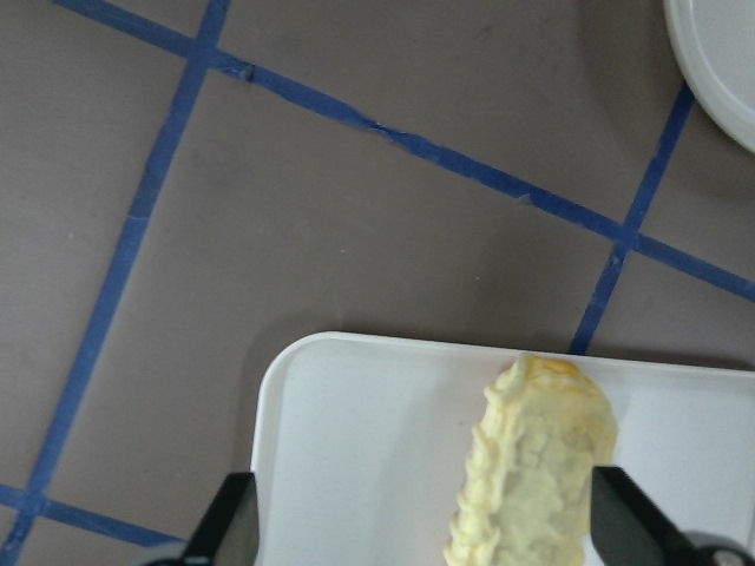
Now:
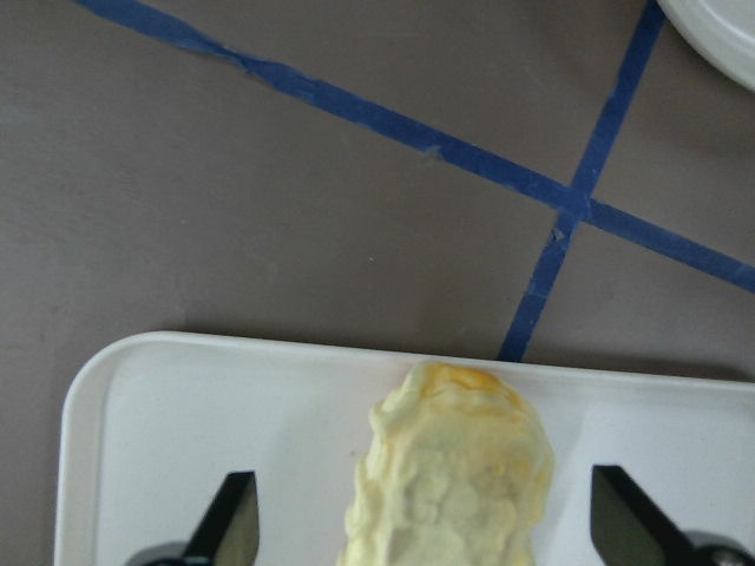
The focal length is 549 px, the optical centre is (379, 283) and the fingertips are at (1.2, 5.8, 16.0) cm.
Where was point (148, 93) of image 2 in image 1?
[320, 157]
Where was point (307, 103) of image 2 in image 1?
[434, 163]
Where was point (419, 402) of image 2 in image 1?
[524, 382]
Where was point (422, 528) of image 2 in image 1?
[527, 471]
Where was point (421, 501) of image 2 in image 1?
[527, 452]
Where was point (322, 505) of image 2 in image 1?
[437, 461]
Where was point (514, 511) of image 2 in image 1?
[592, 459]
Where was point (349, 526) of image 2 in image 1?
[472, 471]
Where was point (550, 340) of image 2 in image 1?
[607, 338]
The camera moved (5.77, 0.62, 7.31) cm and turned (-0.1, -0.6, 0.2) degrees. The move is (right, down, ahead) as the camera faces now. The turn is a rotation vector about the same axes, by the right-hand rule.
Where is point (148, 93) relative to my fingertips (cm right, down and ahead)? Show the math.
Same point in image 1: (320, 157)
Lens distortion: small
Without the rotation = (320, 157) rotated by (0.1, 0.6, -0.2) degrees = (325, 156)
Parallax in x = 325 - 148 = 177 px
Pixels from centre = 325 - 379 = -54 px
Depth = (focal length * move right - pixels from centre * move ahead) / parallax = (549 * 5.77 - (-54) * 7.31) / 177 = (3167.73 - (-394.74)) / 177 = 3562.47 / 177 = 20.1 cm
Right of the camera = (x - centre x) * depth / focal length = (148 - 379) * 20.1 / 549 = -8.5 cm
Down from the camera = (y - centre y) * depth / focal length = (93 - 283) * 20.1 / 549 = -7.0 cm
From the fingertips = (right, down, depth) - fingertips = (-8.5, -7.0, 20.1) - (1.2, 5.8, 16.0) = (-9.7, -12.8, 4.1) cm
Would the fingertips close on that exact spot? no
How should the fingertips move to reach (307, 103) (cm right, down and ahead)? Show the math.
Same point in image 1: (434, 163)
Lens distortion: small
Without the rotation = (434, 163) rotated by (0.1, 0.6, -0.2) degrees = (439, 162)
Parallax in x = 439 - 307 = 132 px
Pixels from centre = 439 - 379 = 60 px
Depth = (focal length * move right - pixels from centre * move ahead) / parallax = (549 * 5.77 - 60 * 7.31) / 132 = (3167.73 - 438.6) / 132 = 2729.13 / 132 = 20.7 cm
Right of the camera = (x - centre x) * depth / focal length = (307 - 379) * 20.7 / 549 = -2.7 cm
Down from the camera = (y - centre y) * depth / focal length = (103 - 283) * 20.7 / 549 = -6.8 cm
From the fingertips = (right, down, depth) - fingertips = (-2.7, -6.8, 20.7) - (1.2, 5.8, 16.0) = (-3.9, -12.6, 4.7) cm
Would the fingertips close on that exact spot? no
